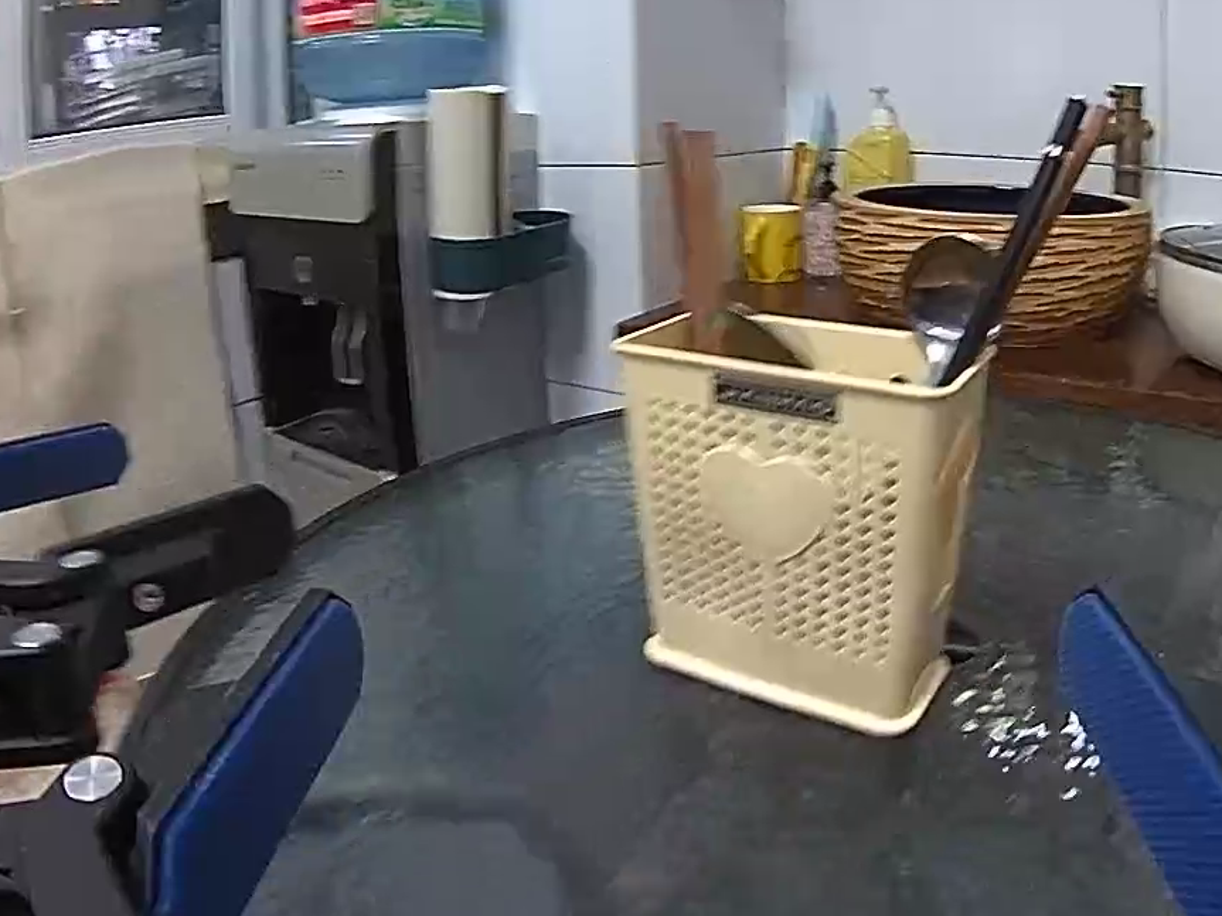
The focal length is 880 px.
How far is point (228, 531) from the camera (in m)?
0.15
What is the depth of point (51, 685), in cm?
9.1
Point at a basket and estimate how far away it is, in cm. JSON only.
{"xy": [797, 503], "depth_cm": 32.8}
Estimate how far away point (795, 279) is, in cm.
124.1
